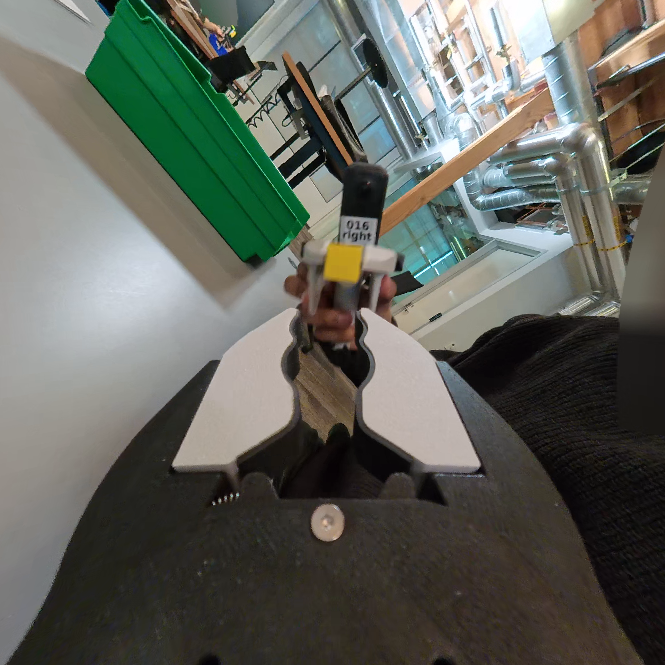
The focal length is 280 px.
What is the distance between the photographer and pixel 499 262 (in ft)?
11.780

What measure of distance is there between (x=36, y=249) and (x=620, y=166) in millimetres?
3679

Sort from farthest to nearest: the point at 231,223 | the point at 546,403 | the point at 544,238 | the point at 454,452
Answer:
the point at 544,238
the point at 231,223
the point at 546,403
the point at 454,452

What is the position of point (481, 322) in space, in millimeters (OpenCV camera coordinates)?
(1658, -106, 3109)

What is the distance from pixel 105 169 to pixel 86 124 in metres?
0.063

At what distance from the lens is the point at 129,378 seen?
0.533 feet

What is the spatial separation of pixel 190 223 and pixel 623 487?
1.517ft

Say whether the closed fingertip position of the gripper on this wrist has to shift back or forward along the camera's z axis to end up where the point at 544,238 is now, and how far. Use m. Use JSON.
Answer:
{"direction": "forward", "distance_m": 3.016}

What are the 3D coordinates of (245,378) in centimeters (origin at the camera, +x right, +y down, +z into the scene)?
(-2.7, 1.4, 8.7)

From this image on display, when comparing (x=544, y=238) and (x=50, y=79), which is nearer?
(x=50, y=79)

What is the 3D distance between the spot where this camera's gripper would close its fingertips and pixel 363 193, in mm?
195

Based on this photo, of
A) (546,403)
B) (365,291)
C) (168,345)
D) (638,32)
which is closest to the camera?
(168,345)

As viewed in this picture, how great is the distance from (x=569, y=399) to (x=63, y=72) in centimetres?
59.8

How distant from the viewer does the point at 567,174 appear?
2224 millimetres

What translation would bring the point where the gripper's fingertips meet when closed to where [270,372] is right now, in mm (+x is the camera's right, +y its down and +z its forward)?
(-19, 23, -55)

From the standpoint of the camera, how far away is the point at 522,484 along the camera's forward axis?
59 millimetres

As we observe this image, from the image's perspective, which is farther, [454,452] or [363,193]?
[363,193]

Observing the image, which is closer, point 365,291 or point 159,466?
point 159,466

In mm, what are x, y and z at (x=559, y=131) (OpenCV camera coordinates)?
(1711, -1513, 2103)

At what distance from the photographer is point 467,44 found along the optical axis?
3.596 m

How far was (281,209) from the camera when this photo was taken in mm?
367

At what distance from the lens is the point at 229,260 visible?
372mm

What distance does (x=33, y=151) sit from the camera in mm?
197

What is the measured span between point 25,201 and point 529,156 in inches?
131.09

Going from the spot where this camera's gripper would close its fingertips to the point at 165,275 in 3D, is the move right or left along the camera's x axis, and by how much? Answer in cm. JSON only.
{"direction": "left", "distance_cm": 14.4}

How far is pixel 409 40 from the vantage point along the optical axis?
368.7 centimetres

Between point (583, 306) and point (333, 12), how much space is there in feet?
20.562
